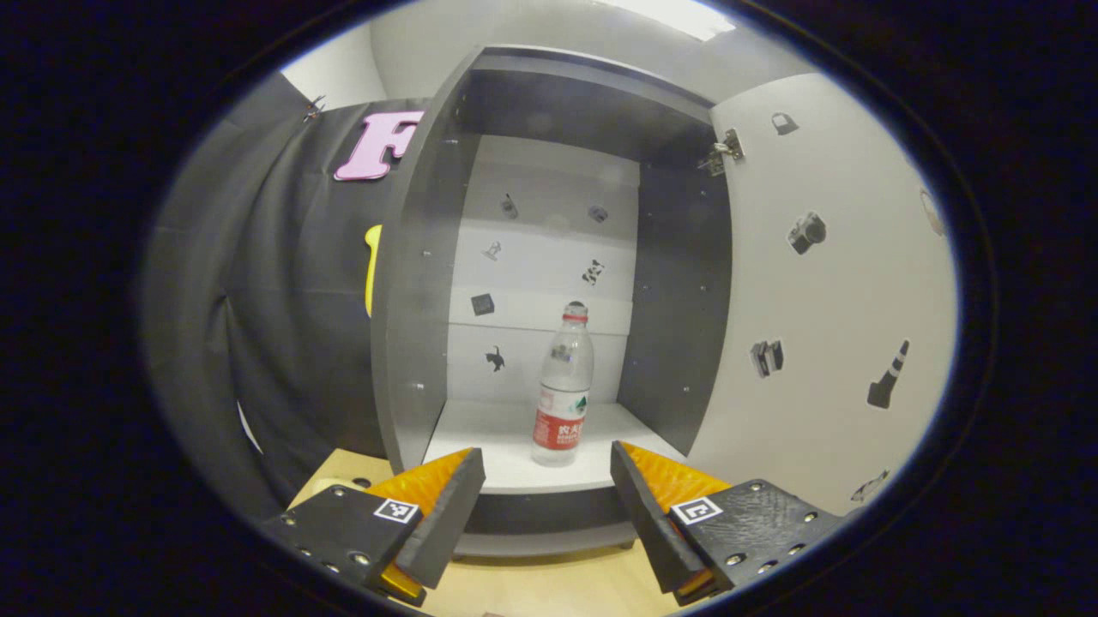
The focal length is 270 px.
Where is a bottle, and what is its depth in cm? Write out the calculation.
Location: (564, 390)
Opposite edges: (539, 380), (589, 387)
Span in pixels = √((589 - 539)² + (387 - 380)²) = 50 px
True span ≈ 5.9 cm
Depth = focal length × true span / span in pixels = 270 × 5.9 / 50 = 31.9 cm
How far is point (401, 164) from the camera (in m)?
0.171
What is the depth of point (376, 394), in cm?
18.4
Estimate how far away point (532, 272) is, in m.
0.504
